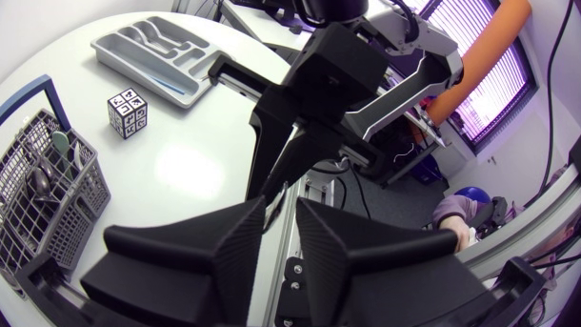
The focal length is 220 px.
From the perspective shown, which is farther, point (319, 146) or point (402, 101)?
point (402, 101)

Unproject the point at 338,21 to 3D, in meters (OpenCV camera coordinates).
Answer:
(0.038, -0.106, 0.135)

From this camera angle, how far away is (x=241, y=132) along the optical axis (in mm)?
477

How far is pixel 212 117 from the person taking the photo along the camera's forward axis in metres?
0.458

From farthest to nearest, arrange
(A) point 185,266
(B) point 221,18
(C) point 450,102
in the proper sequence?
(C) point 450,102 > (B) point 221,18 > (A) point 185,266

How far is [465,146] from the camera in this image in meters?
2.504

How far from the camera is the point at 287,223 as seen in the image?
39.3cm

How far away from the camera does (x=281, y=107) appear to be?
14.5 centimetres

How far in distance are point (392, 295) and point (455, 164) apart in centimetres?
381.9

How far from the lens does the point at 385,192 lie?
1914 millimetres

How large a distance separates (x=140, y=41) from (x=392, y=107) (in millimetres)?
668

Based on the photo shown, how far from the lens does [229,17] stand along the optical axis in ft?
3.421

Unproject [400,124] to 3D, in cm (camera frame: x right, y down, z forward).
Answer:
(93.2, -31.2, 163.6)

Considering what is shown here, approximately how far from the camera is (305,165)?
15.4 centimetres

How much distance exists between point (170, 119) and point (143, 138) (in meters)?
0.078

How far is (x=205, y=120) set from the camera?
0.443 m

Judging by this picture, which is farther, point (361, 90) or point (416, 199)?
point (416, 199)

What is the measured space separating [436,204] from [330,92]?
10.036 ft

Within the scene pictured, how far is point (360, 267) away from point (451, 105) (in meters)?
2.278

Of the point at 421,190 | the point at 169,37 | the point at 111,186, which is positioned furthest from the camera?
the point at 421,190

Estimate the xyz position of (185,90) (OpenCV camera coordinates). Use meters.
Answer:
(-0.253, -0.173, 0.453)

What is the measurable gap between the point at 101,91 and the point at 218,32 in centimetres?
54.0

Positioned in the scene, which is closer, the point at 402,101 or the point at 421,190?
the point at 402,101
